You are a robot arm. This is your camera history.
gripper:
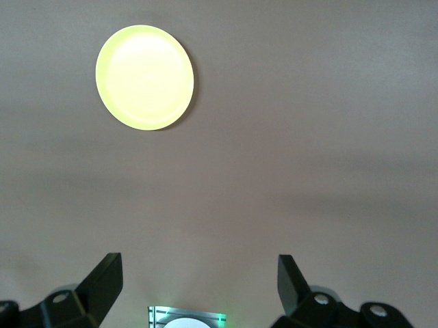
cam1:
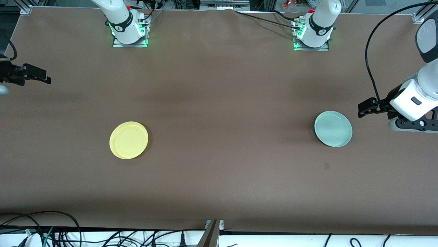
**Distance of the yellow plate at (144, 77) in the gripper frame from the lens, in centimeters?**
49.6

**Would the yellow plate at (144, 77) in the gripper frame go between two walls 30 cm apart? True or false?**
True.

